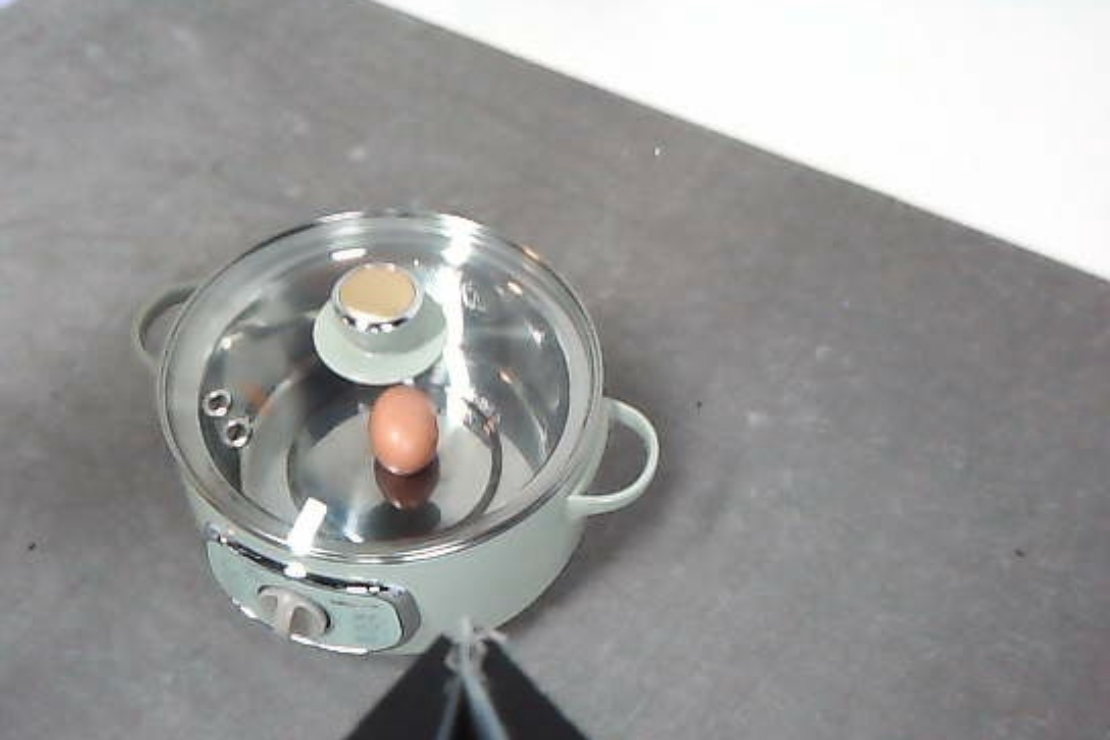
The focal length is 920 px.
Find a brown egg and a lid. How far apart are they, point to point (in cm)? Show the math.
Brown egg: pixel (405, 418), depth ≈ 52.9 cm
Lid: pixel (356, 306), depth ≈ 44.7 cm
Offset across the image ≈ 5.2 cm
Depth offset = 52.9 - 44.7 = 8.2 cm
Total distance = sqrt(offset across the image^2 + depth offset^2) = sqrt(5.2^2 + 8.2^2) = 9.7 cm
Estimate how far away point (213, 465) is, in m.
0.477
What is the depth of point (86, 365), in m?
0.663
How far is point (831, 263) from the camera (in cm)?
72.2
